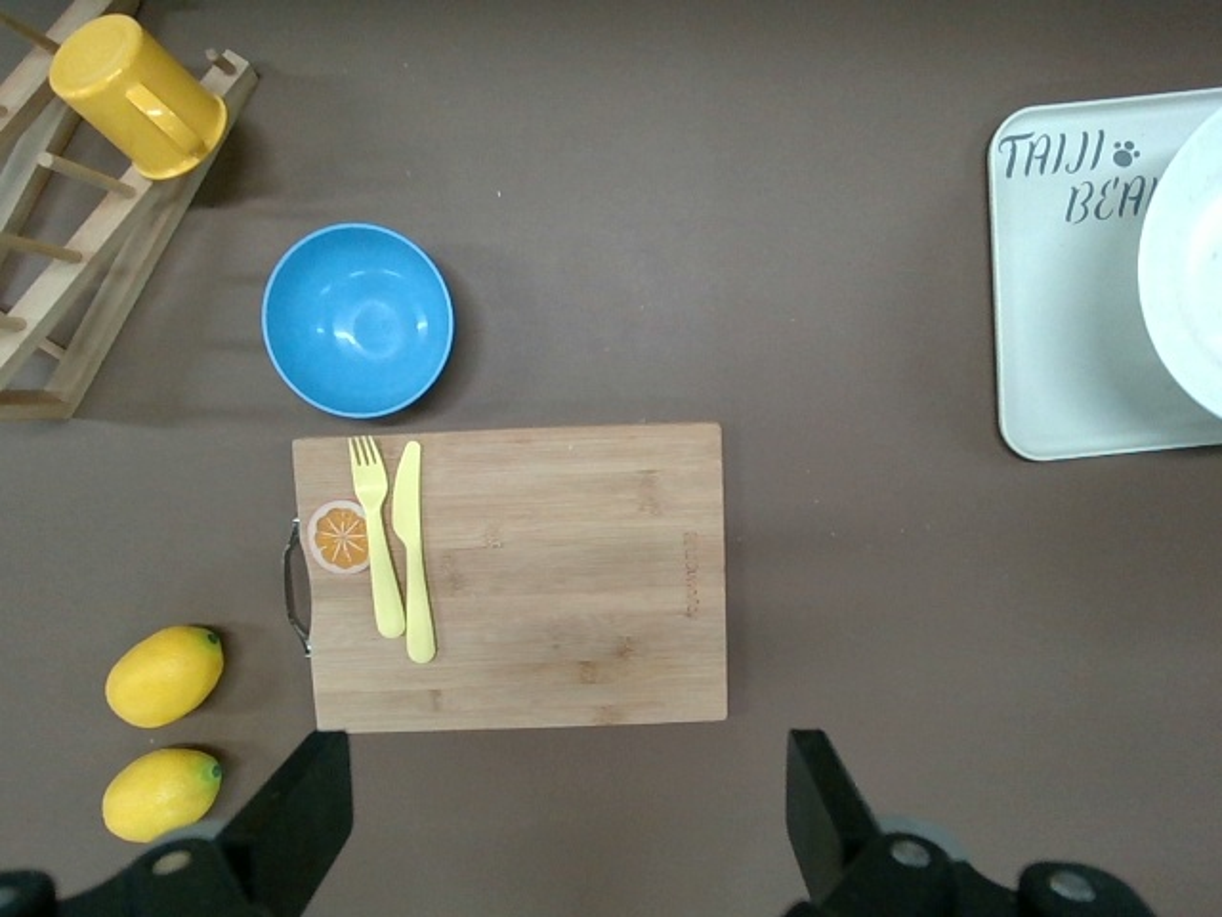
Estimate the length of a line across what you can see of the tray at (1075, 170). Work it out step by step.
Actual size ≈ 26.8 cm
Edge pixels: (1103, 99), (1119, 452)
Size in pixels = √((1119 − 1103)² + (452 − 99)²) = 353 px
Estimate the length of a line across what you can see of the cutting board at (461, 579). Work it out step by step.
Actual size ≈ 32.1 cm
Edge pixels: (310, 585), (722, 571)
Size in pixels = √((722 − 310)² + (585 − 571)²) = 412 px
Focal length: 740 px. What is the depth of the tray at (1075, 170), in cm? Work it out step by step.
Distance from the camera = focal length × actual size / size in pixels = 740 × 26.8 / 353 = 56.2 cm
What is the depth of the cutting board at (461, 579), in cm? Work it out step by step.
Distance from the camera = focal length × actual size / size in pixels = 740 × 32.1 / 412 = 57.7 cm
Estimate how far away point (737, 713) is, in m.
0.601
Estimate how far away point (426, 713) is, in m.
0.587
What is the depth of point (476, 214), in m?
0.560
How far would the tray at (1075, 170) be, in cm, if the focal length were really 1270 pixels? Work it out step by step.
Distance from the camera = focal length × actual size / size in pixels = 1270 × 26.8 / 353 = 96.4 cm
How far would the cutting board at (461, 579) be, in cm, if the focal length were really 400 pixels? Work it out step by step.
Distance from the camera = focal length × actual size / size in pixels = 400 × 32.1 / 412 = 31.2 cm
